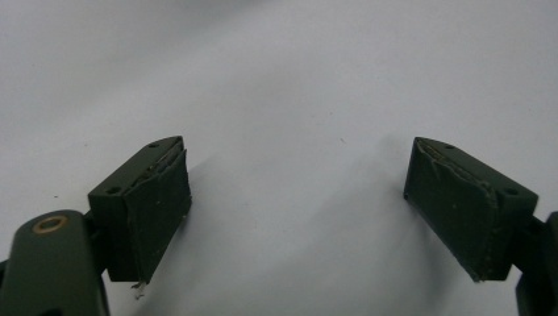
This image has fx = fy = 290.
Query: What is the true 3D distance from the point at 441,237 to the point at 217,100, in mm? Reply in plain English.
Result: The distance of the point at 441,237 from the point at 217,100 is about 95 millimeters.
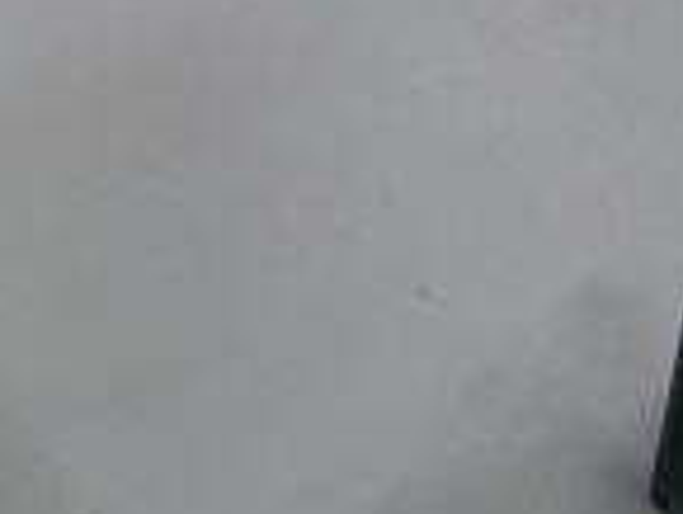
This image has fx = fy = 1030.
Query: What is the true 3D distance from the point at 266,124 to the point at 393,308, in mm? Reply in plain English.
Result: The distance of the point at 266,124 from the point at 393,308 is about 28 millimeters.
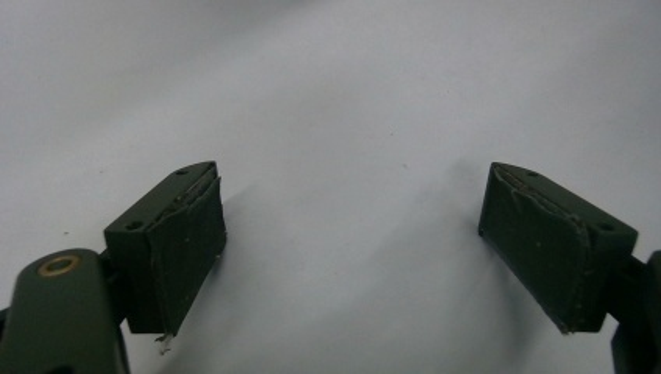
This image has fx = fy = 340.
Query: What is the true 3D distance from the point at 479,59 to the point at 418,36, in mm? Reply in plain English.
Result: The distance of the point at 479,59 from the point at 418,36 is about 27 millimeters.
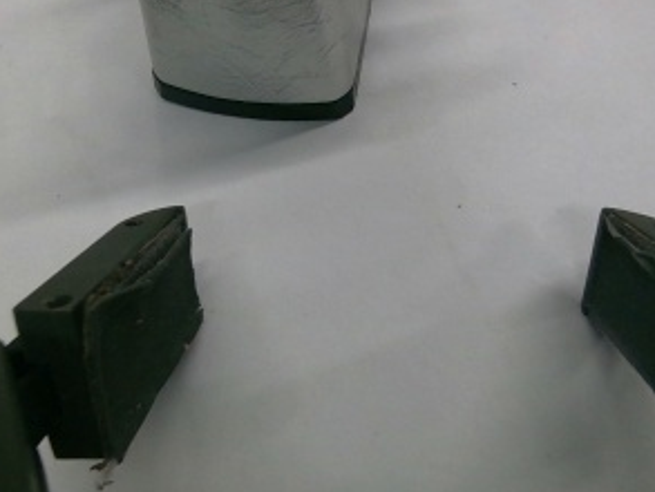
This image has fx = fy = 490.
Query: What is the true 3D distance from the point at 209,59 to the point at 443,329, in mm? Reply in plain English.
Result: The distance of the point at 209,59 from the point at 443,329 is about 80 millimeters.
